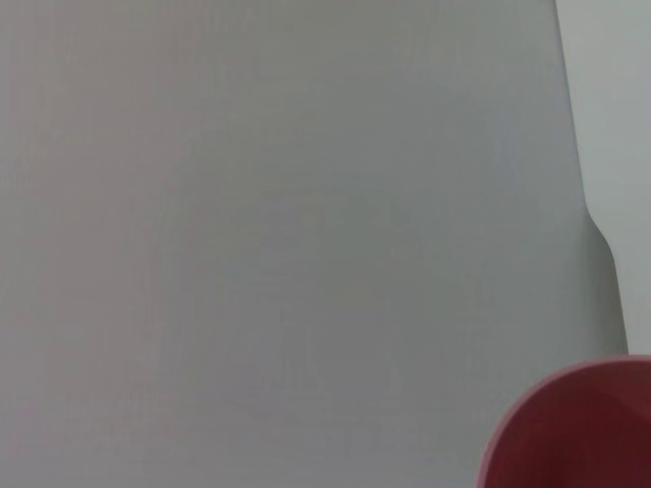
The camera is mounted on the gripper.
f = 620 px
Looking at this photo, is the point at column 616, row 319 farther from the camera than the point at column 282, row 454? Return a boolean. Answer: True
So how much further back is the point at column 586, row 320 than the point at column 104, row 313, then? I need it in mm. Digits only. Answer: 69
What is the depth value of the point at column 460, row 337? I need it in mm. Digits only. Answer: 474
